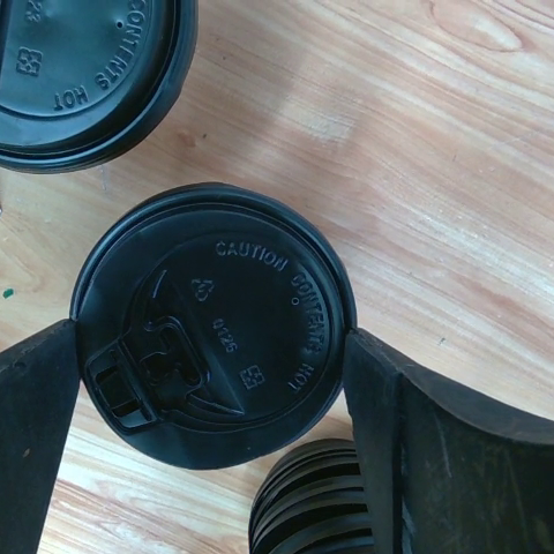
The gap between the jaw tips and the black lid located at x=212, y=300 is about 1.2 cm.
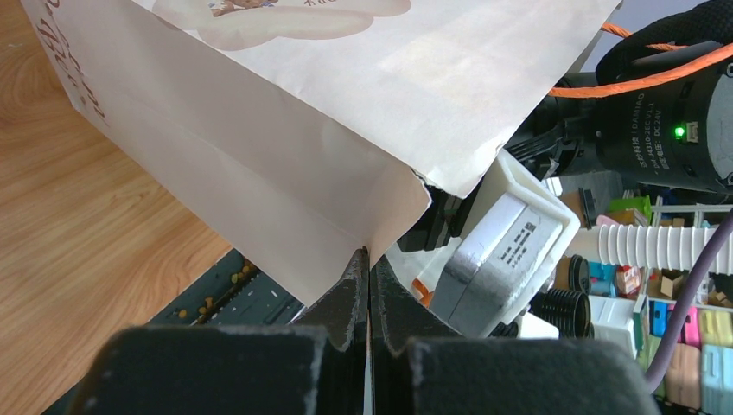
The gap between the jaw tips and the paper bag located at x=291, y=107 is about 6.3 cm.
